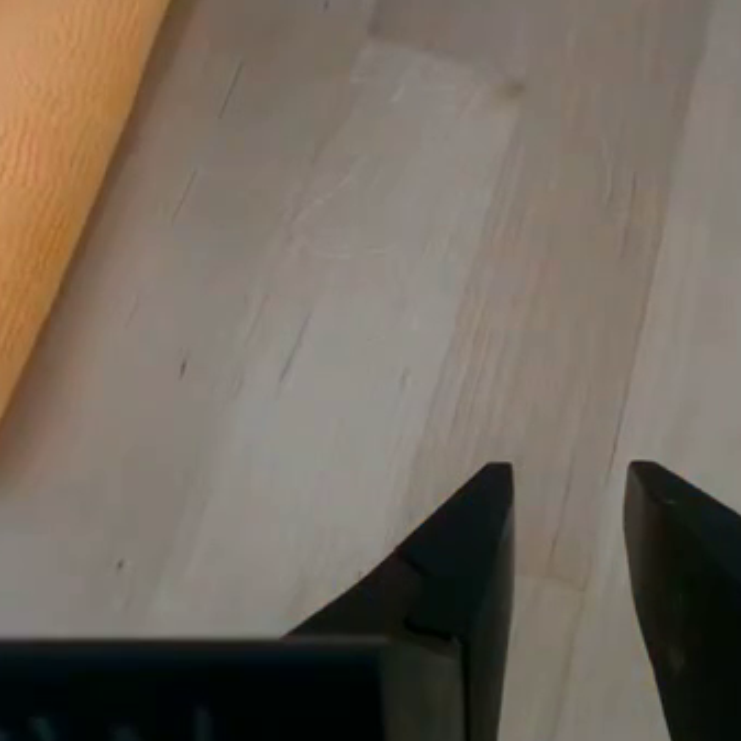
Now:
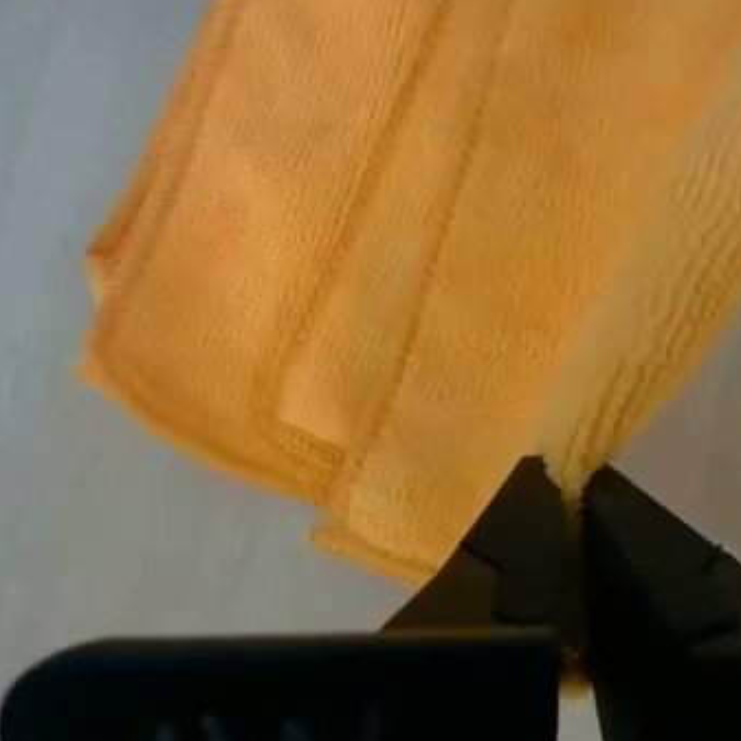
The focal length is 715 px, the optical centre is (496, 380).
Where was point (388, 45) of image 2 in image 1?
[120, 85]
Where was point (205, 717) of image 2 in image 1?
on the gripper
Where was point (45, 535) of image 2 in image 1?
out of view
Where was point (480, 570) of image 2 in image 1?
on the gripper
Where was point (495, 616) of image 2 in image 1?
on the gripper
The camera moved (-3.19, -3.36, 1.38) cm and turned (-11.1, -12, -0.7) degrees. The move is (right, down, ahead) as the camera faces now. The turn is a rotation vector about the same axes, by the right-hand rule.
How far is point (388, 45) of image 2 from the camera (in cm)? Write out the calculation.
Match in image 1: (120, 85)
Lens distortion: small
Corrected for the turn = (120, 85) rotated by (11.1, 12, 0.7) degrees = (272, -63)
Disparity in x = 272 - 388 = -116 px
Pixels from centre = 272 - 496 = -224 px
Depth = (focal length × move right - pixels from centre × move ahead) / disparity = (715 × (-3.19) - (-224) × 1.38) / (-116) = (-2280.85 - (-309.12)) / (-116) = -1971.73 / (-116) = 17.0 cm
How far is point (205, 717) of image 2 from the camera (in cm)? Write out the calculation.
Match in image 1: it moves with the camera, so can't triangulate
Estimated depth ≈ 3.6 cm
